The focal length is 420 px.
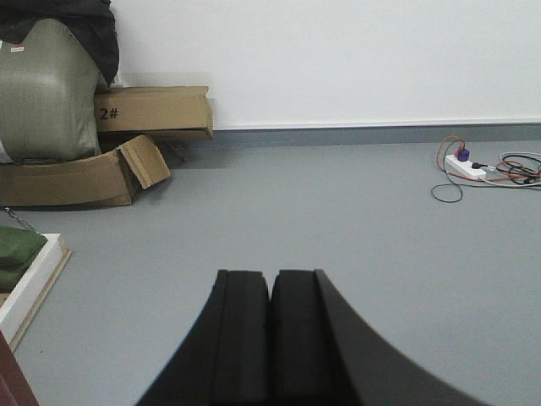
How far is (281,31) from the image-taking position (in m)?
1.988

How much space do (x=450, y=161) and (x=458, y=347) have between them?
3.646 ft

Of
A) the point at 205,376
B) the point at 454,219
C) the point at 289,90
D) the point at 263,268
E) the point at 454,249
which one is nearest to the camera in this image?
the point at 205,376

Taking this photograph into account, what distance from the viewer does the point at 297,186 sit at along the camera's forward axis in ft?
6.361

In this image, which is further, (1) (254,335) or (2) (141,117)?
(2) (141,117)

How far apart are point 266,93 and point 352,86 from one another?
1.442 feet

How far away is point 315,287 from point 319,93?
2123 millimetres

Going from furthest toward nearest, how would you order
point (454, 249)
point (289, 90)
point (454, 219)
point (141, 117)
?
point (289, 90) > point (141, 117) > point (454, 219) > point (454, 249)

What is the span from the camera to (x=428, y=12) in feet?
6.381

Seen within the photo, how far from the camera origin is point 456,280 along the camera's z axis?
140.3 centimetres

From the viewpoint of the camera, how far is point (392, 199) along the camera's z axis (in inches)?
72.12

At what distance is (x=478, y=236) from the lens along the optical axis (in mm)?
1603

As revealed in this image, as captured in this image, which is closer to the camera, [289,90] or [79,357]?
[79,357]

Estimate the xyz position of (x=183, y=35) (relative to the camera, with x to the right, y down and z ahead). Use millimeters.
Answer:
(-406, -730, 1998)

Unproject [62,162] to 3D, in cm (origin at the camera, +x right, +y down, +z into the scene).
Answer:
(-81.5, -10.5, 167.0)

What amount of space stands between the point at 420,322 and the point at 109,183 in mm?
1289

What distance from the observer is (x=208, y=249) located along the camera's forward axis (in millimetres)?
1562

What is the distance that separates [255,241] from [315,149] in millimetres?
844

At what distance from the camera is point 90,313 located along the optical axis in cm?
131.6

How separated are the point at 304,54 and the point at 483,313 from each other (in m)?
1.371

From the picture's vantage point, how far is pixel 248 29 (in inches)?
78.06

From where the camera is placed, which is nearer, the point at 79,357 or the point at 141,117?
the point at 79,357

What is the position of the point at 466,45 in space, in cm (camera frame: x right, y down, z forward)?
(94.0, -69.1, 203.0)
